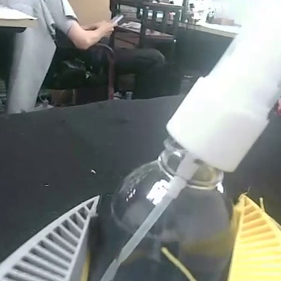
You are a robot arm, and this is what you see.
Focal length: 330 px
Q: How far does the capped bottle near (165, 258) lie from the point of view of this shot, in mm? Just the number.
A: 98
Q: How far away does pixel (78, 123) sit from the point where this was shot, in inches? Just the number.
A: 14.9
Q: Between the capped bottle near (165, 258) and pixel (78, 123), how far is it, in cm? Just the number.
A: 29.5
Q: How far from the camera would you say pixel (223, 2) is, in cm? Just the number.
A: 238.0
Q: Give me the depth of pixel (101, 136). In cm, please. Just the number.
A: 35.6
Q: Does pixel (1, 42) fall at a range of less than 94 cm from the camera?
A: no
